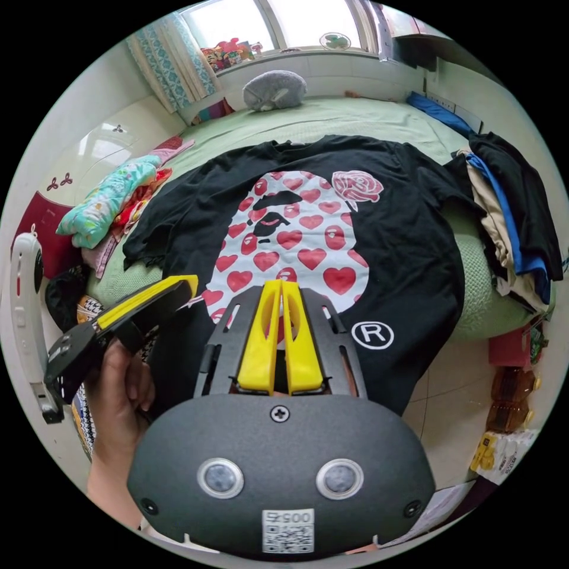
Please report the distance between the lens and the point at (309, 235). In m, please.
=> Measured from the camera, the point at (309, 235) is 0.233 m away.
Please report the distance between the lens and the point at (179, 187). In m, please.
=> Measured from the camera, the point at (179, 187) is 0.361 m away.
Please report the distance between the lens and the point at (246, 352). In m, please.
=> Measured from the camera, the point at (246, 352) is 0.071 m away.
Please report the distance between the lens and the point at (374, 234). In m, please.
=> Measured from the camera, the point at (374, 234) is 0.208 m away.
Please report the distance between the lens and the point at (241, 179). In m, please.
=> Measured from the camera, the point at (241, 179) is 0.324 m away.
